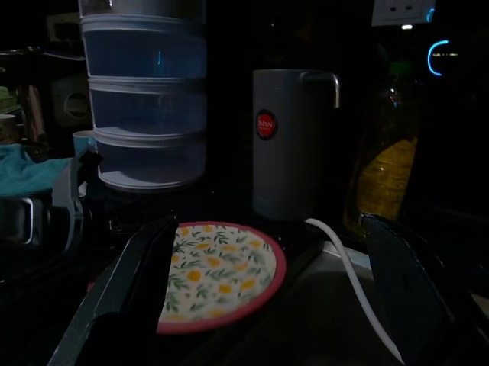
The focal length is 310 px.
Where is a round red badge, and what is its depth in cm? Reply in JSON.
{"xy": [265, 118], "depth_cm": 46.5}
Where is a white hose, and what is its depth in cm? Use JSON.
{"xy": [361, 293], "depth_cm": 41.1}
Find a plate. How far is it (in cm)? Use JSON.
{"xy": [228, 267], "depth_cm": 35.4}
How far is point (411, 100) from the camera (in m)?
0.409
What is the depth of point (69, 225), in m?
0.295
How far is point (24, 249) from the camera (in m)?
0.265
